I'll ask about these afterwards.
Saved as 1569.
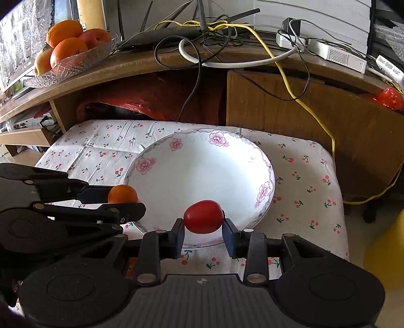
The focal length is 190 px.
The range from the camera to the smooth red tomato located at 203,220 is 14.2 centimetres.
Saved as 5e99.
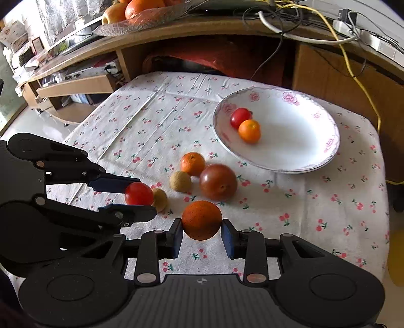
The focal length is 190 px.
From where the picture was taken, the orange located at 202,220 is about 13.3 centimetres away.
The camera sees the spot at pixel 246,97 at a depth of 28.8 centimetres.
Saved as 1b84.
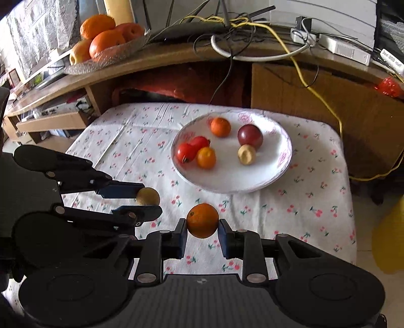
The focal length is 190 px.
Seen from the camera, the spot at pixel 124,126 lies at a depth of 39.7 centimetres.
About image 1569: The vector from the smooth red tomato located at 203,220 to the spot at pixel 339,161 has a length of 31.8 centimetres.
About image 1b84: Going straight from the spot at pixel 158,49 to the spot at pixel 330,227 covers 46.2 centimetres.
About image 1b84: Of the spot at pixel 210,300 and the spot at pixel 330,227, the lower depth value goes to the spot at pixel 210,300.
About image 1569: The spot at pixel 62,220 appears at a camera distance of 9.3 centimetres.
